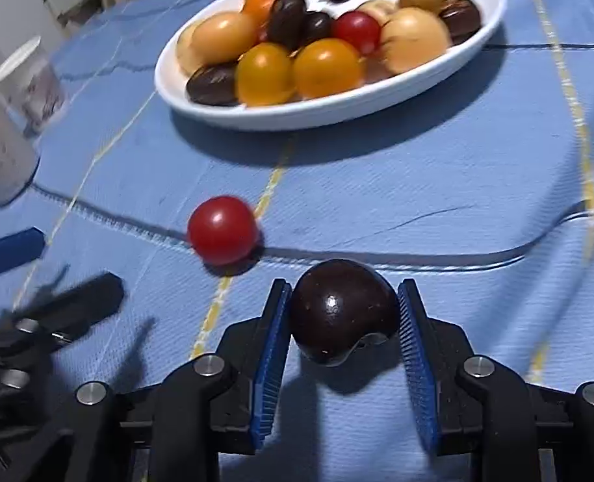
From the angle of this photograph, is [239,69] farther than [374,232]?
Yes

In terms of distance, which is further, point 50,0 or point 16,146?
point 50,0

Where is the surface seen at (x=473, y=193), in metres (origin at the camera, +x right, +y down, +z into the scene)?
(0.078, -0.020, 0.164)

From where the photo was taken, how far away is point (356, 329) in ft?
0.364

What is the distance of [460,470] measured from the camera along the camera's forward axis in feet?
0.349

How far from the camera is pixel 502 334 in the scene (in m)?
0.113

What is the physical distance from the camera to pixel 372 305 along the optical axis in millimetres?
112

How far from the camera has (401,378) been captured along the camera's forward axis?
132mm

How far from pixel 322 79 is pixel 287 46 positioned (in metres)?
0.039

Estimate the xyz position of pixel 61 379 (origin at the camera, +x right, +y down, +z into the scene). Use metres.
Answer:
(-0.125, 0.076, 0.176)

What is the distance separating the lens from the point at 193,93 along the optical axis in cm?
23.5

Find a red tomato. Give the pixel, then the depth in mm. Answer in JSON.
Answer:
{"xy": [221, 230], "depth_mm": 169}

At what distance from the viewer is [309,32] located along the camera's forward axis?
20.9cm

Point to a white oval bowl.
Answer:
[485, 17]

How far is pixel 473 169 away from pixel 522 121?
45 mm

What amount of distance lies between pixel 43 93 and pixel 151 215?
0.252 m

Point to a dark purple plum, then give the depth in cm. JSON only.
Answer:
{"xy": [343, 309], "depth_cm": 11.1}

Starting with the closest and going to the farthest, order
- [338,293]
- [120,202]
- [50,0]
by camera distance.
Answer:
1. [338,293]
2. [120,202]
3. [50,0]

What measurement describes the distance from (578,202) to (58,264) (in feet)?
0.918

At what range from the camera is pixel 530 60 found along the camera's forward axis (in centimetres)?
20.1
